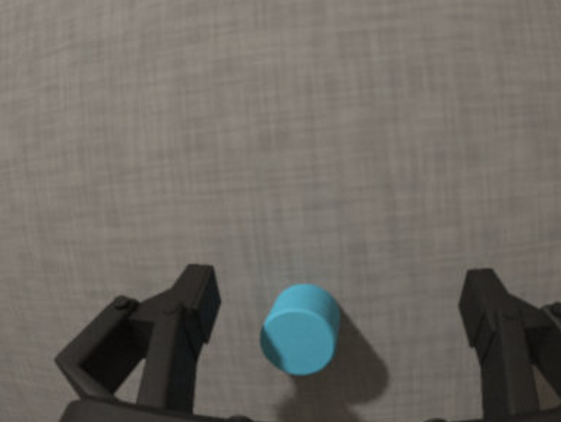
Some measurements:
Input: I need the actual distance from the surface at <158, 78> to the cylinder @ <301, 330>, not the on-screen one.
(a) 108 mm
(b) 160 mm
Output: a
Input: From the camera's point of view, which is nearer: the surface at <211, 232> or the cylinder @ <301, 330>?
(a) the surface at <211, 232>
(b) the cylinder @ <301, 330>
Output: b
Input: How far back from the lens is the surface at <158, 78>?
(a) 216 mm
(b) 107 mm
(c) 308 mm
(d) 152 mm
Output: d
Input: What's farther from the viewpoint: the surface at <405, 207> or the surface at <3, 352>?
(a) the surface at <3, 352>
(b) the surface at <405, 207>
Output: a
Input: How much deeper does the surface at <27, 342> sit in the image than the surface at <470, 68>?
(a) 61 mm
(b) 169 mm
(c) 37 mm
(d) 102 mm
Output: a
